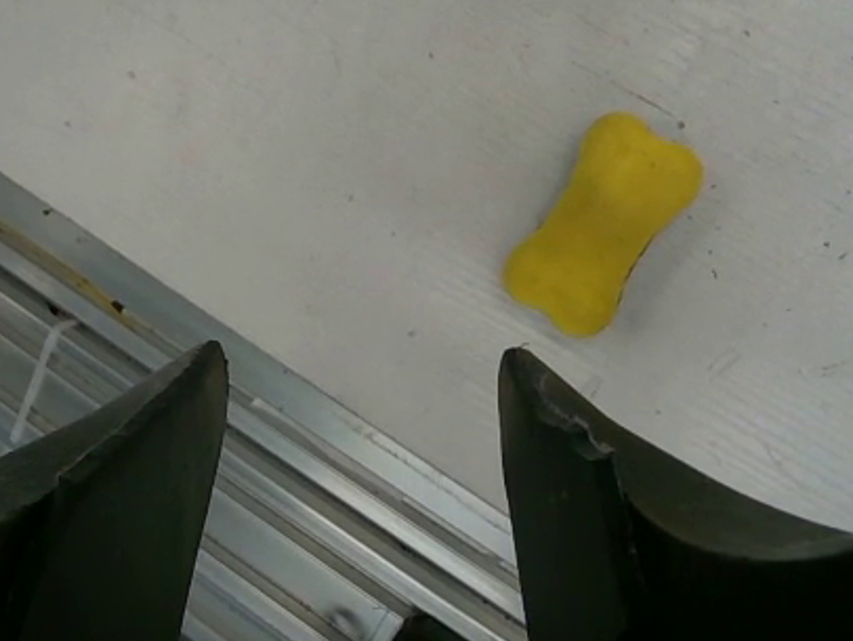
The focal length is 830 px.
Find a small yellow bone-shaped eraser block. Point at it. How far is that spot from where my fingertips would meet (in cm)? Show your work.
Where the fingertips would meet: at (360, 363), depth ≈ 14.9 cm
Small yellow bone-shaped eraser block: at (635, 179), depth ≈ 26.6 cm
Ahead = object depth - fingertip depth = 26.6 - 14.9 = 11.7 cm
Right of the fingertips ≈ 8.4 cm
Down from the fingertips ≈ -4.6 cm
Distance = √(ahead² + right² + down²) = √(11.7² + 8.4² + (-4.6)²) = 15.1 cm
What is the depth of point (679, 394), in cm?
28.9
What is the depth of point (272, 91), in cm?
31.8
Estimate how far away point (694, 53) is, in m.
0.272
